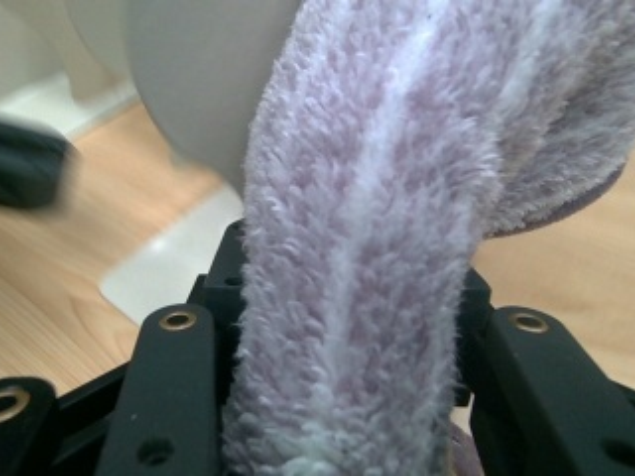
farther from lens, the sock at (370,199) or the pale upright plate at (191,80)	the pale upright plate
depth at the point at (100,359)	17.7 centimetres
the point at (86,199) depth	24.6 centimetres
